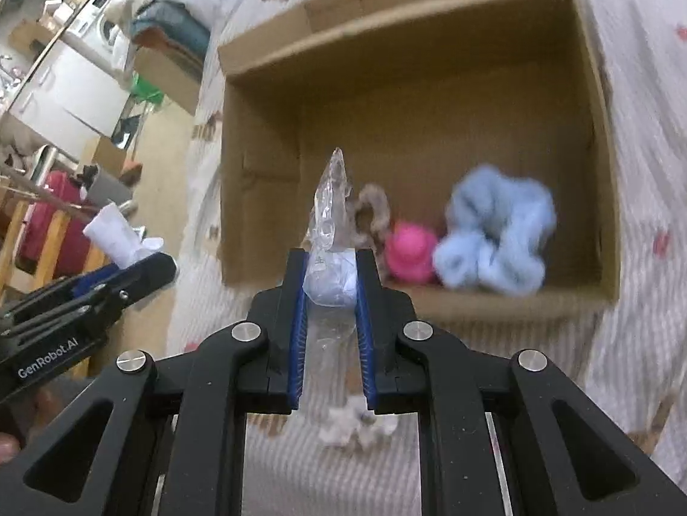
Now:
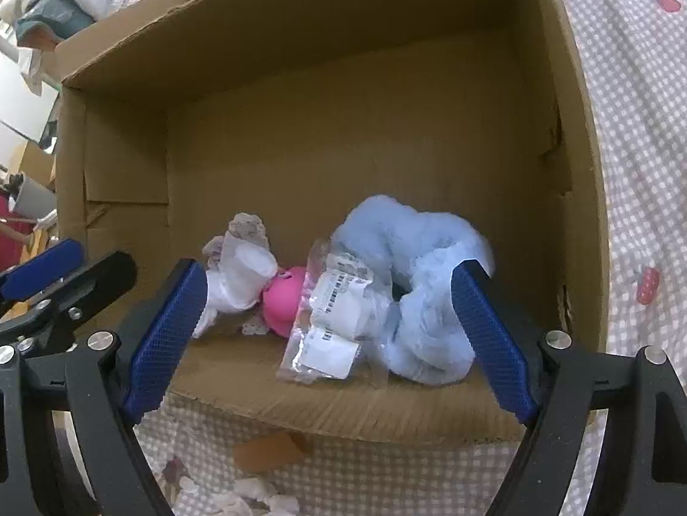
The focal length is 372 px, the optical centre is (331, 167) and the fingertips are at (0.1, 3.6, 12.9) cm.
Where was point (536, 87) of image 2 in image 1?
[581, 102]
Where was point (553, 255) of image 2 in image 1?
[594, 214]
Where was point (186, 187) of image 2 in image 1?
[314, 167]
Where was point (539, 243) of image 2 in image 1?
[586, 208]
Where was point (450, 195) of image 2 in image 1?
[529, 172]
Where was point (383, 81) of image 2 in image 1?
[476, 92]
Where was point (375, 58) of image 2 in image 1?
[469, 77]
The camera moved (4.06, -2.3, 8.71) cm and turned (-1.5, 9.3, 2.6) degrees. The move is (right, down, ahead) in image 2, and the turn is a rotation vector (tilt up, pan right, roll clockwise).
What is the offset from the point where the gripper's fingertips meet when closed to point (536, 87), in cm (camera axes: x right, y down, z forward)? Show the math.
Match in image 1: (581, 102)
Lens distortion: too large to triangulate
Estimated depth ≈ 15.5 cm
Right of the camera ≈ 9.7 cm
Down from the camera ≈ -3.8 cm
Offset = (right, down, depth) − fingertips = (9.7, -3.8, 15.5) − (0.1, 3.6, 12.9) = (9.6, -7.4, 2.6) cm
Would closing now pinch that exact spot? no
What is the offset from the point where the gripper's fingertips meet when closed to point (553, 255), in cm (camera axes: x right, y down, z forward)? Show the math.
Match in image 1: (594, 214)
Lens distortion: too large to triangulate
Estimated depth ≈ 15.2 cm
Right of the camera ≈ 10.7 cm
Down from the camera ≈ 4.2 cm
Offset = (right, down, depth) − fingertips = (10.7, 4.2, 15.2) − (0.1, 3.6, 12.9) = (10.6, 0.6, 2.3) cm
Would closing now pinch that exact spot? no
